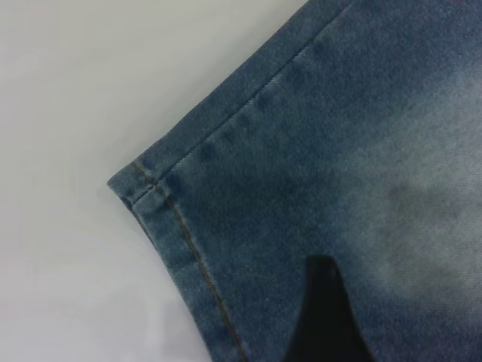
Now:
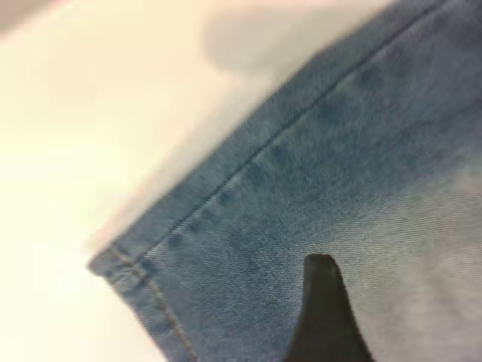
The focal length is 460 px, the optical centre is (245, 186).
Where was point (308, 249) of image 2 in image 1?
[362, 190]
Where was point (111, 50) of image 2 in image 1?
out of view
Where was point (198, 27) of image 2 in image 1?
out of view
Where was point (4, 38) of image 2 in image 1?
out of view
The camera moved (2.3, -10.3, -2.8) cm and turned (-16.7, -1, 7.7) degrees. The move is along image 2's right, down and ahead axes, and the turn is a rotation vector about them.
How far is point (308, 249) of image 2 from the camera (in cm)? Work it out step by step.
Match in image 1: (362, 190)
Lens distortion: small
Without the rotation = (362, 190) rotated by (16.7, 1, -7.7) degrees = (366, 35)
Shift in y = 35 − 249 = -214 px
Pixels from centre = 35 − 186 = -151 px
Depth = (focal length × move down − pixels from centre × move ahead) ÷ shift = (460 × (-10.3) − (-151) × (-2.8)) ÷ (-214) = (-4738 − 422.8) ÷ (-214) = -5160.8 ÷ (-214) = 24.1 cm
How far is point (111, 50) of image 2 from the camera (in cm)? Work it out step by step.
Match in image 1: out of view, so can't triangulate
Estimated depth ≈ 23.7 cm
